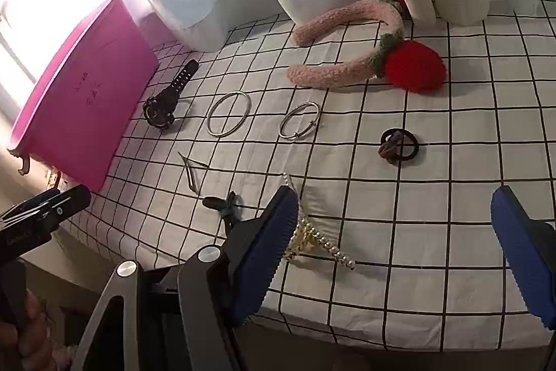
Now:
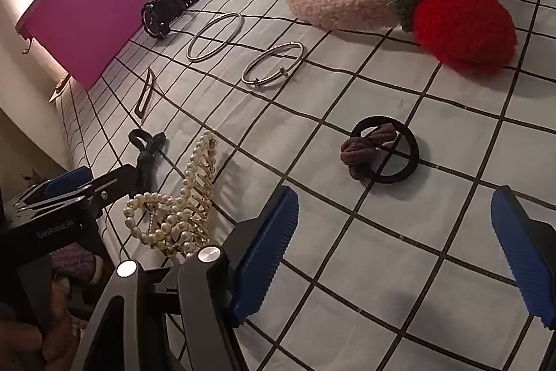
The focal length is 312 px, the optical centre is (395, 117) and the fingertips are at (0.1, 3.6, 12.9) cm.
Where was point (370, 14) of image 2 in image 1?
[357, 74]
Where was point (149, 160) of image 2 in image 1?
[230, 213]
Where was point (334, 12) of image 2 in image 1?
[333, 78]
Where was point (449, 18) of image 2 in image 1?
[408, 66]
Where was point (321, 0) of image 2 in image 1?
[321, 72]
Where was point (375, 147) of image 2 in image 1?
[395, 145]
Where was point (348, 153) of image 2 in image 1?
[384, 152]
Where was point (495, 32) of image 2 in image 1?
[434, 67]
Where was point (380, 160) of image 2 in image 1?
[398, 151]
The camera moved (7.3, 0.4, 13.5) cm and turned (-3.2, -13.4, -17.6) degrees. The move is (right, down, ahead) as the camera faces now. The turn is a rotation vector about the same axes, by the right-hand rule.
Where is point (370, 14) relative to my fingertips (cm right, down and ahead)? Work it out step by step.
Match in image 1: (357, 74)
Lens distortion: small
Without the rotation = (357, 74) rotated by (3.2, 13.4, 17.6) degrees = (447, 58)
Disparity in x = 447 - 370 = 77 px
Pixels from centre = 447 - 395 = 52 px
Depth = (focal length * move right - pixels from centre * move ahead) / disparity = (312 * 7.3 - 52 * 13.5) / 77 = (2277.6 - 702) / 77 = 1575.6 / 77 = 20.5 cm
Right of the camera ≈ -1.8 cm
Down from the camera ≈ -7.1 cm
Offset = (right, down, depth) - fingertips = (-1.8, -7.1, 20.5) - (0.1, 3.6, 12.9) = (-1.9, -10.7, 7.6) cm
Would closing now pinch that exact spot? no
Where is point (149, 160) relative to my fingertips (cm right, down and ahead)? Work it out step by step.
Match in image 1: (230, 213)
Lens distortion: too large to triangulate
Depth by eye ≈ 18.7 cm
Right of the camera ≈ -19.4 cm
Down from the camera ≈ 3.3 cm
Offset = (right, down, depth) - fingertips = (-19.4, 3.3, 18.7) - (0.1, 3.6, 12.9) = (-19.5, -0.3, 5.8) cm
Would closing now pinch that exact spot? no
